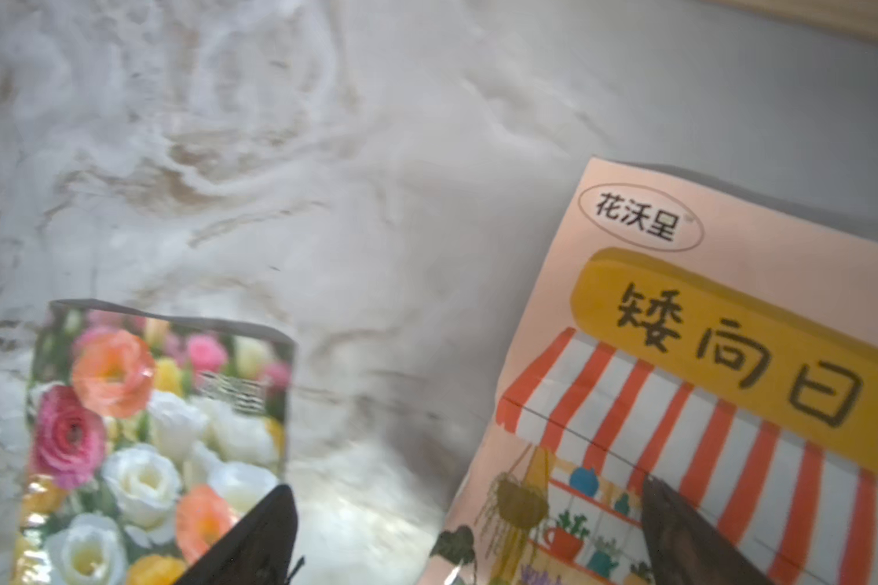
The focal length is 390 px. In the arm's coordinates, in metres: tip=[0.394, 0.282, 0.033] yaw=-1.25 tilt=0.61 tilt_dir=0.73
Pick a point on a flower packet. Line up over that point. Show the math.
Flower packet: pixel (156, 397)
Where the gripper would land: (474, 501)
Offset right in the image ≈ -0.118 m
Offset up in the image ≈ 0.016 m
Image right, in the arm's axes = (cos(yaw), sin(yaw)) = (cos(-1.25), sin(-1.25)) = (0.315, -0.949)
Image up, in the arm's axes = (-sin(yaw), cos(yaw)) = (0.949, 0.315)
Move = offset right * image right + offset up * image up = -0.118 * (0.315, -0.949) + 0.016 * (0.949, 0.315) = (-0.022, 0.117) m
New position = tip + move = (0.394, 0.282) + (-0.022, 0.117) = (0.372, 0.399) m
Distance to move = sqrt((-0.022)^2 + 0.117^2) = 0.119 m
Lined up to begin with (within 0.02 m)? 0.119 >= 0.02, so no
